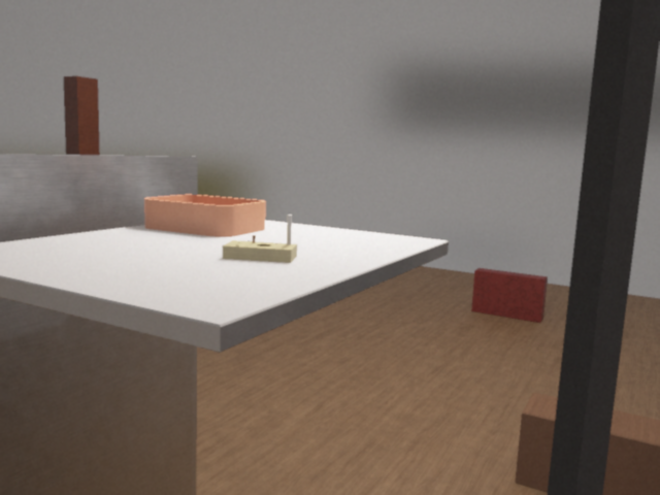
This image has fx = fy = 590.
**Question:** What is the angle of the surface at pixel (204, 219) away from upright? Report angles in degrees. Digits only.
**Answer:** 0

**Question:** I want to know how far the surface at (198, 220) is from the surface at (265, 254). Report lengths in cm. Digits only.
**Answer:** 29.6

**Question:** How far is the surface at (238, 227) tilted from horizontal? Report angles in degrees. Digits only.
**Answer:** 90

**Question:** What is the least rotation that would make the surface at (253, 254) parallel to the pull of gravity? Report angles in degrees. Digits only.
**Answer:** 0

